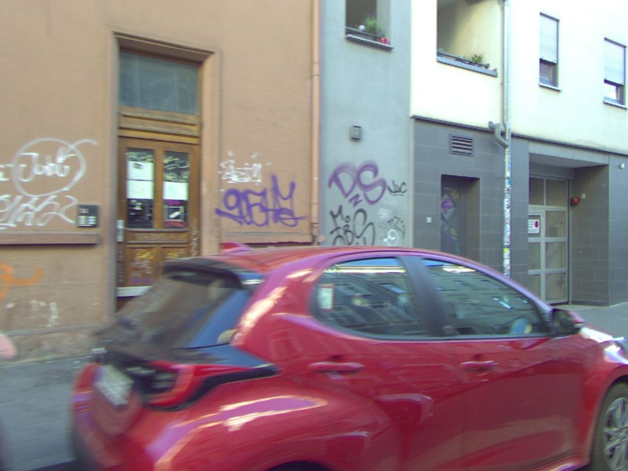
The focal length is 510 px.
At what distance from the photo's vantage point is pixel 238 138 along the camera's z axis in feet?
21.4

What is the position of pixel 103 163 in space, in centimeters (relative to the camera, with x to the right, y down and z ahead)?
(-238, -78, 553)

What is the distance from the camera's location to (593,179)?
40.2ft

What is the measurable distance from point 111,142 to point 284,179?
91.6 inches

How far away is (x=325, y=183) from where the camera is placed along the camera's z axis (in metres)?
7.51

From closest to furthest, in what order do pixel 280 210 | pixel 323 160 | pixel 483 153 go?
pixel 280 210, pixel 323 160, pixel 483 153

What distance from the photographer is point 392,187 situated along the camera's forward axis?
826 centimetres

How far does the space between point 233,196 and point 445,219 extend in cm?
445

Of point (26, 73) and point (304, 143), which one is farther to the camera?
point (304, 143)

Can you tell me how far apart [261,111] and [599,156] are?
885 cm

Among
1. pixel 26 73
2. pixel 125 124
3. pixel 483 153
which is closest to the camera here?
pixel 26 73

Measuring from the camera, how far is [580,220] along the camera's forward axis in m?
12.5

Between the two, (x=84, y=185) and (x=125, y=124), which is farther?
(x=125, y=124)

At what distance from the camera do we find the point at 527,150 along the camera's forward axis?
1051 cm

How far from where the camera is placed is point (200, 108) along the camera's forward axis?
629cm

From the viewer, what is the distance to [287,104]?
694cm

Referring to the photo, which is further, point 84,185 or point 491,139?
point 491,139

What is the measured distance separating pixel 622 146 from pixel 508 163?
4.53m

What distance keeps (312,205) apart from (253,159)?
1.10m

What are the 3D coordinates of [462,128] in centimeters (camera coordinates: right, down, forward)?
(260, -182, 912)

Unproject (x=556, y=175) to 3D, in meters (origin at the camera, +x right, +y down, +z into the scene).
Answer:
(5.78, -1.38, 12.61)

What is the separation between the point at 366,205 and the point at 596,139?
22.8 ft

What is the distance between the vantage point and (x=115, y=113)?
575 centimetres
